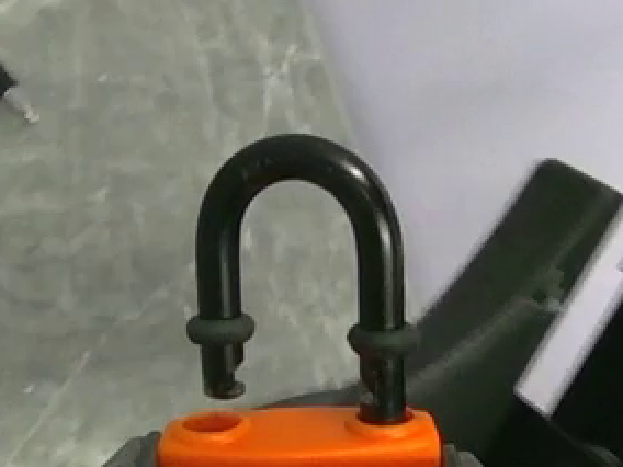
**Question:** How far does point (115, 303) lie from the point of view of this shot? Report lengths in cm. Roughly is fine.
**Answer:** The camera is 53 cm from point (115, 303).

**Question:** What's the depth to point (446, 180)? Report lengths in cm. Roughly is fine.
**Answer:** 83 cm, roughly.

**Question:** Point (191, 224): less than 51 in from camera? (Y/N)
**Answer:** Y.

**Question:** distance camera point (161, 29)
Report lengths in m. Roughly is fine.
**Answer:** About 0.67 m.

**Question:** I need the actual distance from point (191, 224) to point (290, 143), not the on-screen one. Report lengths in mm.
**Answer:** My estimate is 482 mm.

